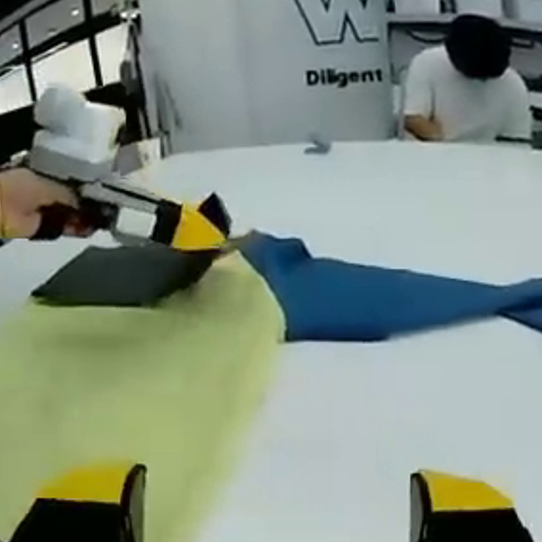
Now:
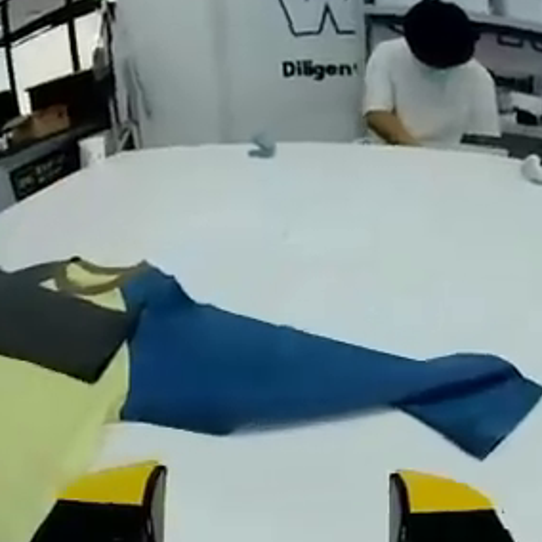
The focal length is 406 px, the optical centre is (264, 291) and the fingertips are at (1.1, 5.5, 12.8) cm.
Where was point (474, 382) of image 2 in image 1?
out of view
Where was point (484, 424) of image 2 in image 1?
out of view
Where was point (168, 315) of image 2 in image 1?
[294, 269]
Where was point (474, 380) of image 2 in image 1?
out of view
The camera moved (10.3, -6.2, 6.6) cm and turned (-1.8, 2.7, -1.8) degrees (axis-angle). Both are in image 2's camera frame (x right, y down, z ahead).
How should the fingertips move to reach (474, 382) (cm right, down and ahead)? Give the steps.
Match in image 1: out of view, so can't triangulate
Estimated depth ≈ 26.0 cm
Right of the camera ≈ 15.2 cm
Down from the camera ≈ 6.6 cm
From the fingertips = (right, down, depth) - fingertips = (15.2, 6.6, 26.0) - (1.1, 5.5, 12.8) = (14.1, 1.1, 13.2) cm
Between the fingers? no
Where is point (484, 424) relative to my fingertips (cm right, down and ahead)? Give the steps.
Match in image 1: out of view, so can't triangulate
Estimated depth ≈ 23.4 cm
Right of the camera ≈ 14.9 cm
Down from the camera ≈ 9.0 cm
From the fingertips = (right, down, depth) - fingertips = (14.9, 9.0, 23.4) - (1.1, 5.5, 12.8) = (13.8, 3.5, 10.6) cm
Between the fingers? no
